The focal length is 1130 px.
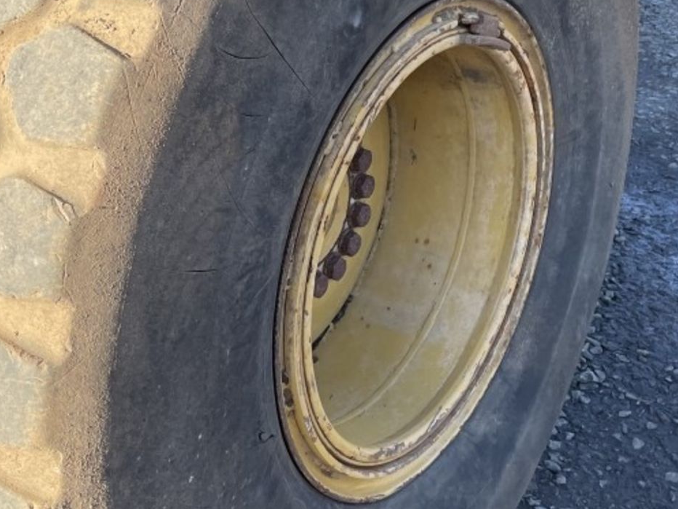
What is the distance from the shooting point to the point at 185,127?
3.79 feet

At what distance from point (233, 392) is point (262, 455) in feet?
0.45

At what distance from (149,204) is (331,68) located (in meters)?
0.31

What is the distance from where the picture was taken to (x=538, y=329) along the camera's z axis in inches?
84.3

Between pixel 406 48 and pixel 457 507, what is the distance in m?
0.85

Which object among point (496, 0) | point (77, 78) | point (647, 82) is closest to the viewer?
point (77, 78)

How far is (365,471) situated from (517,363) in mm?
499

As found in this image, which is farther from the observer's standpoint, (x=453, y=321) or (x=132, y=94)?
(x=453, y=321)

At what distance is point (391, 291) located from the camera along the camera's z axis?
6.77 feet

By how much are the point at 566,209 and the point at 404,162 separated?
1.06 ft

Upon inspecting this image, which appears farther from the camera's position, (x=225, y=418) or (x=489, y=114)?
(x=489, y=114)

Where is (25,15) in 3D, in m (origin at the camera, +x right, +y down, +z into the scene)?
(-0.32, -0.24, 1.12)

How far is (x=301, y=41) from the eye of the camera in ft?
4.17

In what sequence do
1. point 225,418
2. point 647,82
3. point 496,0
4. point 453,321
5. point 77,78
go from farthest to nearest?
point 647,82 > point 453,321 > point 496,0 > point 225,418 > point 77,78

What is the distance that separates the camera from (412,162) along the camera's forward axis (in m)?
2.03

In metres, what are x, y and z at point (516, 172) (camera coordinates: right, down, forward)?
(0.31, -0.14, 1.98)

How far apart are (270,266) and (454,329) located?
2.49 feet

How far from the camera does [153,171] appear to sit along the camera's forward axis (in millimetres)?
1134

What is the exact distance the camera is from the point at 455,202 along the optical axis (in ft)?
6.60

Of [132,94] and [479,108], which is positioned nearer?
[132,94]

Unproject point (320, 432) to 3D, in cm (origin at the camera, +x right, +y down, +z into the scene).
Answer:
(-3, 24, 158)

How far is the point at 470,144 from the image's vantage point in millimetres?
1961

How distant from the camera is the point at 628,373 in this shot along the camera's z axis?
2.75m
